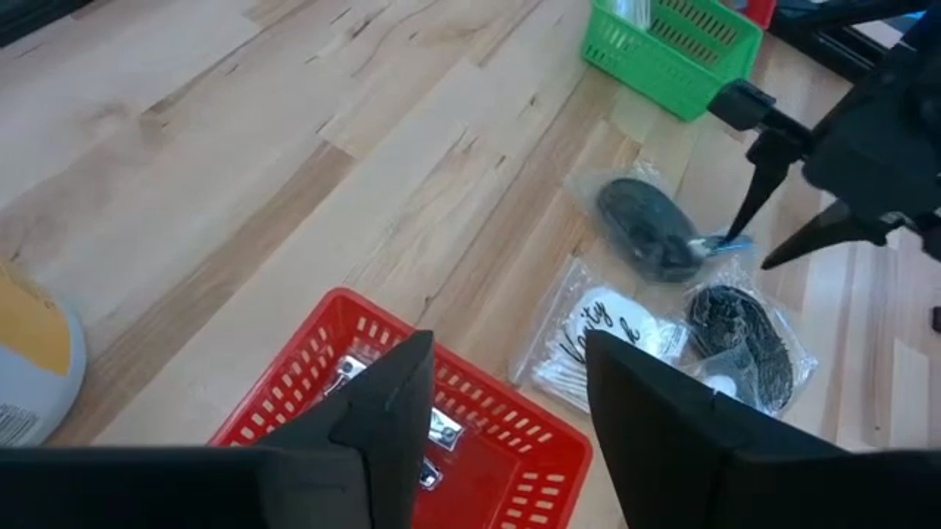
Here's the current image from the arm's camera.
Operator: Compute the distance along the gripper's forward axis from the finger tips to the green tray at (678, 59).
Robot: 342 millimeters
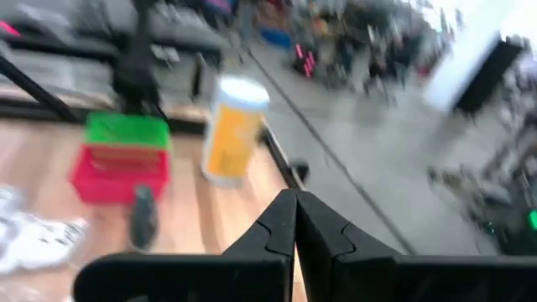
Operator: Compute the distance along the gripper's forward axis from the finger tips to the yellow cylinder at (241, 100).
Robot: 416 millimeters
